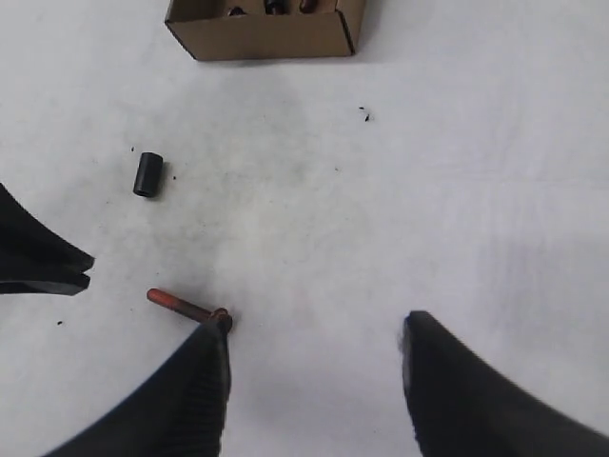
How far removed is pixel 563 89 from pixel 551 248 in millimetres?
114

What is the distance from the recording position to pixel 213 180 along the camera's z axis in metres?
0.382

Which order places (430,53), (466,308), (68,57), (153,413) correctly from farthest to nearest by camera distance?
(68,57)
(430,53)
(466,308)
(153,413)

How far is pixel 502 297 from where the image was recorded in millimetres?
290

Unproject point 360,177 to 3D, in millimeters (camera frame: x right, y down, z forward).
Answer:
(39, -23, 345)

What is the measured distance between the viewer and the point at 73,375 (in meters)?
0.360

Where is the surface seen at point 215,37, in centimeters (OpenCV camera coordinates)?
(-7.7, -14.3, 39.4)

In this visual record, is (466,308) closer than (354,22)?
Yes

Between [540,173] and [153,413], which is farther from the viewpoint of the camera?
[540,173]

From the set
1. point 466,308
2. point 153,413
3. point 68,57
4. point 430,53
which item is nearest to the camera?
point 153,413

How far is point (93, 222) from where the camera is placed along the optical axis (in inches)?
15.85

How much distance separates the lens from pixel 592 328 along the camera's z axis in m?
0.271

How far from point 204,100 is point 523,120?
0.258 meters

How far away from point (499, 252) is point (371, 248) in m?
0.082

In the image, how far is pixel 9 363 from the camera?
0.380 meters

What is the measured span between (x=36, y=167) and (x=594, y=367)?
1.543ft

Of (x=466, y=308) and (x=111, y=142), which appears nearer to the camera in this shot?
(x=466, y=308)

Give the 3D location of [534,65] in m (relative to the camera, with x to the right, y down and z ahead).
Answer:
(0.161, -0.102, 0.335)

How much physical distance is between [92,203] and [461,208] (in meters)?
0.306

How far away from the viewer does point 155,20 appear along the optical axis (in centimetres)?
46.2

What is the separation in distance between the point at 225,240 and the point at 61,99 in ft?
0.805

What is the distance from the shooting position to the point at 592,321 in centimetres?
27.2

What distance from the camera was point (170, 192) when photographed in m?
0.390
